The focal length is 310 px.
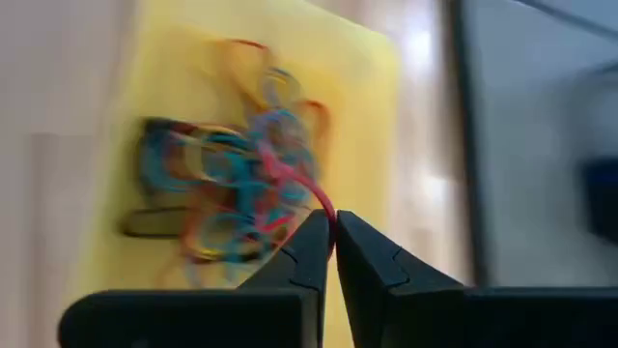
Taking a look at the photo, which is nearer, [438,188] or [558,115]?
[438,188]

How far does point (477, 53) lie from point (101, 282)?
0.470m

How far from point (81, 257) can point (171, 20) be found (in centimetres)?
18.5

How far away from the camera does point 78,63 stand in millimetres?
218

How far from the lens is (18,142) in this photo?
20.0 cm

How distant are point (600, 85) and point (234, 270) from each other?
693 mm

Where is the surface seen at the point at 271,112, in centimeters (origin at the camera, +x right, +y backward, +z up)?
(-2.9, -26.3, 4.9)

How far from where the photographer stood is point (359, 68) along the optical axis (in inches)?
12.42

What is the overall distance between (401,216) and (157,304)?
1.058ft

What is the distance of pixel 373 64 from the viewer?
0.321 meters

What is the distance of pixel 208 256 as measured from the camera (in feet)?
0.714

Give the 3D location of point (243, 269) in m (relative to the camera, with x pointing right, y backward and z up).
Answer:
(-0.047, -0.234, -0.072)

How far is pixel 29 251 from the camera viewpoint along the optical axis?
0.198 m

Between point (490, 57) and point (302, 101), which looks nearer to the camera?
point (302, 101)

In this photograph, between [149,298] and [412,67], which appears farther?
[412,67]

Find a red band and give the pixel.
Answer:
(323, 197)

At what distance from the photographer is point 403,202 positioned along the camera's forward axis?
0.336 m

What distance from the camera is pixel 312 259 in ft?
0.229
